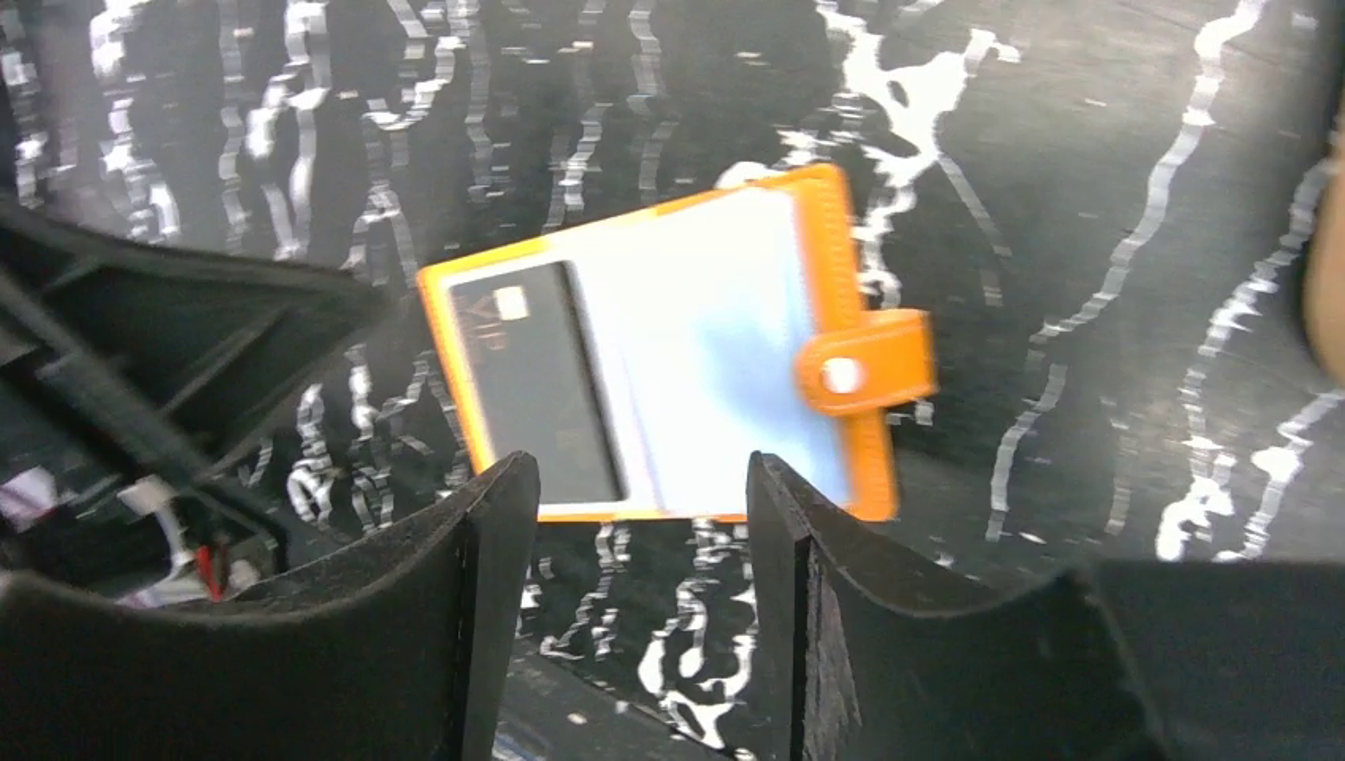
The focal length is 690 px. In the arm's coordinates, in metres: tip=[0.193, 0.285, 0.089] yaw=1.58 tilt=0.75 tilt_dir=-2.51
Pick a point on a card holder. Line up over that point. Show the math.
Card holder: at (744, 360)
Where the gripper would land: (750, 389)
Offset right in the image ~ -0.003 m
Offset up in the image ~ 0.009 m
Image right, in the arm's axes = (cos(yaw), sin(yaw)) = (cos(1.58), sin(1.58)) = (-0.009, 1.000)
Image up, in the arm's axes = (-sin(yaw), cos(yaw)) = (-1.000, -0.009)
Move = offset right * image right + offset up * image up = -0.003 * (-0.009, 1.000) + 0.009 * (-1.000, -0.009) = (-0.009, -0.003) m
Target = tip + move = (0.193, 0.285) + (-0.009, -0.003) = (0.184, 0.282) m
Length of the move = sqrt((-0.009)**2 + (-0.003)**2) = 0.009 m
Lined up to begin with (within 0.02 m)? 0.009 < 0.02, so yes
